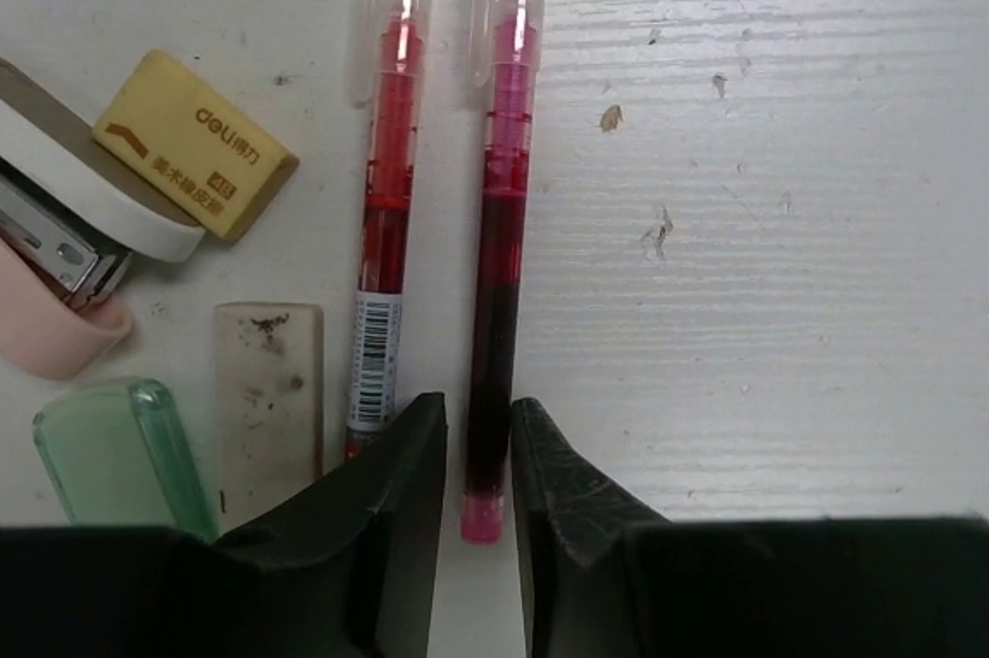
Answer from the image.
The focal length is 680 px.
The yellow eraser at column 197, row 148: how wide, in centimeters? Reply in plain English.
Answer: The span of the yellow eraser at column 197, row 148 from edge to edge is 2.2 centimeters.
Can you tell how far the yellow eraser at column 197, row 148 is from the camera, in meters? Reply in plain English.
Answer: The depth of the yellow eraser at column 197, row 148 is 0.130 meters.
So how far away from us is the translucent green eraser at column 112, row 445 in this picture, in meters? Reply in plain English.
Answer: The range from the camera to the translucent green eraser at column 112, row 445 is 0.138 meters.
